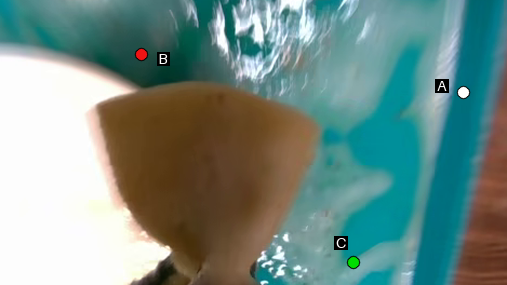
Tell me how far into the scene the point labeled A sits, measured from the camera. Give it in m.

0.179 meters.

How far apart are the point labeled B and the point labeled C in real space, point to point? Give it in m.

0.154 meters.

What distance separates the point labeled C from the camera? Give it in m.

0.196 meters.

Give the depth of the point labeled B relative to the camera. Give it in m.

0.153 meters.

